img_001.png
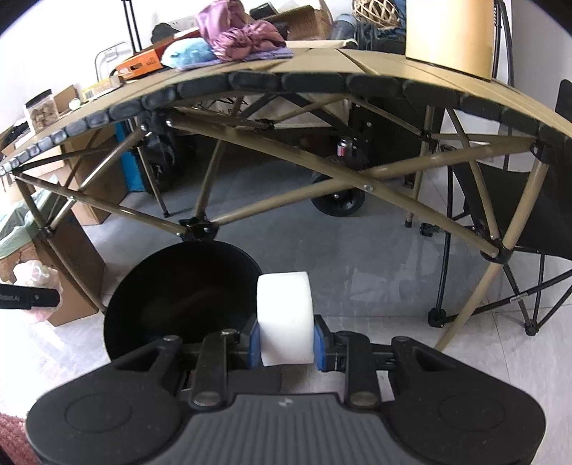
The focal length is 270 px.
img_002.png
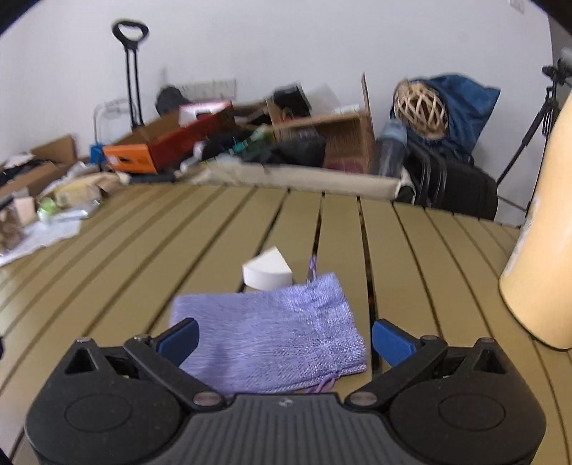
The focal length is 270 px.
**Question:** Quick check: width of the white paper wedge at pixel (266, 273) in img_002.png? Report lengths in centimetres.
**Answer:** 4.1 cm

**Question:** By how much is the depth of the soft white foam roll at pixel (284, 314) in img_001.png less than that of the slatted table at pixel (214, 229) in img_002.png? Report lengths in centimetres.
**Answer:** 20.7 cm

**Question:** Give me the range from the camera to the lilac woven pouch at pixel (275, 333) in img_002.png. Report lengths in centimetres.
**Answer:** 18.7 cm

